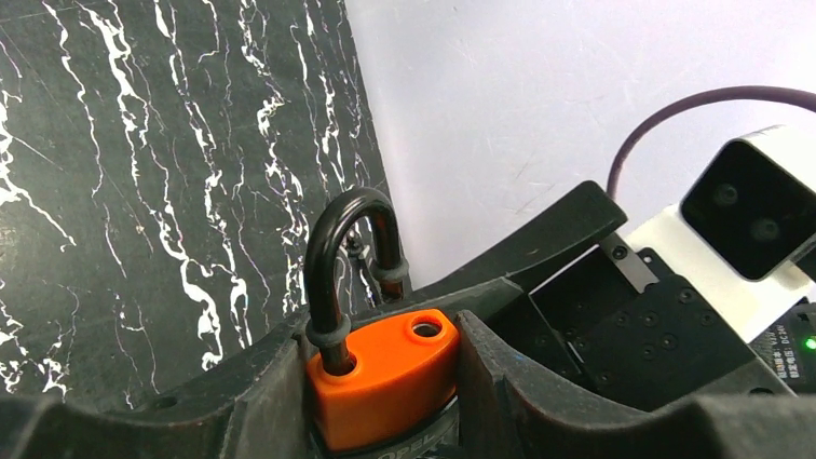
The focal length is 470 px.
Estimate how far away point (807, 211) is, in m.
0.149
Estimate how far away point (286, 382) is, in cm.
10.0
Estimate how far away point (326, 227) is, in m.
0.098
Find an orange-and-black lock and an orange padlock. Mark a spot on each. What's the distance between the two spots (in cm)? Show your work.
Orange-and-black lock: at (380, 372), depth ≈ 11.4 cm
Orange padlock: at (374, 400), depth ≈ 11.3 cm
Gap across the image ≈ 0.7 cm
Depth gap = 11.4 − 11.3 = 0.1 cm
Distance = √(gap across the image² + depth gap²) = √(0.7² + 0.1²) = 0.7 cm
